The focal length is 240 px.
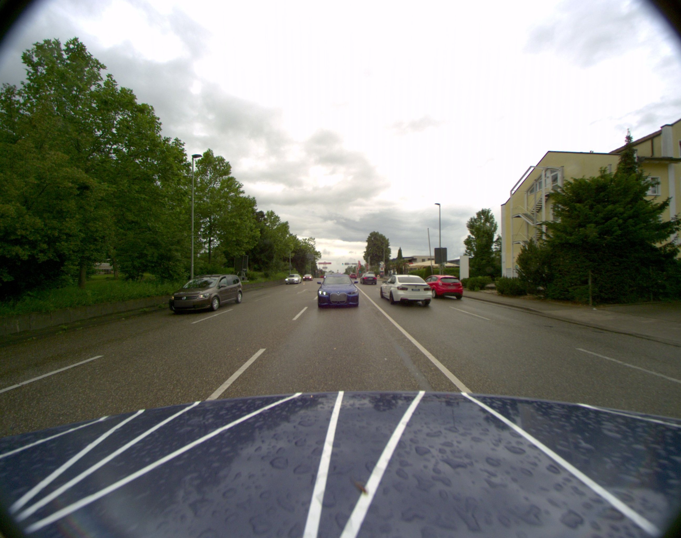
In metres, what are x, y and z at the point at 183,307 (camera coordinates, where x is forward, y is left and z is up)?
(9.60, 6.35, -1.45)

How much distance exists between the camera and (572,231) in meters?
10.2

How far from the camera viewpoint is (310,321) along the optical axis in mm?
8169

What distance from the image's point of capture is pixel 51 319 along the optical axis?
23.8 feet

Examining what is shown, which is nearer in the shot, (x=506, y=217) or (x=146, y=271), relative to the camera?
(x=146, y=271)

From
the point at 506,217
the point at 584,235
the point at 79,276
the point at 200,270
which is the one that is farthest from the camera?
the point at 506,217

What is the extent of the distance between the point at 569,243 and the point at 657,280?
12.2ft

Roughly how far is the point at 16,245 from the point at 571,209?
19583mm

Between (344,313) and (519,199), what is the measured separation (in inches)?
1271

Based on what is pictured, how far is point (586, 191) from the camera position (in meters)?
10.3

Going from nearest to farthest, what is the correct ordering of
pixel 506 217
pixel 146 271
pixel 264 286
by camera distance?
pixel 146 271, pixel 264 286, pixel 506 217

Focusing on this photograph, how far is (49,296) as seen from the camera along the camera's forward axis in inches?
333

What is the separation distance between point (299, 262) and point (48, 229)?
55118 millimetres

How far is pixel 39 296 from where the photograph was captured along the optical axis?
7.78m

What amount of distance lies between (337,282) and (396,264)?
4011cm

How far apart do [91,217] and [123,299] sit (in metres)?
3.47

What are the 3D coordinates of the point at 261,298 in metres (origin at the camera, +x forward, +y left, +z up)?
(16.19, 5.47, -1.82)

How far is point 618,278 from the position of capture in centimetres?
989

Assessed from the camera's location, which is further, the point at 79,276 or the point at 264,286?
the point at 264,286

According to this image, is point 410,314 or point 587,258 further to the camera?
point 587,258

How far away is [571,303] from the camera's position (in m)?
10.9

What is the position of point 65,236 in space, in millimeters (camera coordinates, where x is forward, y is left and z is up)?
(6963, 8033, 1031)

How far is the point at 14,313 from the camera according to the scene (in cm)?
668
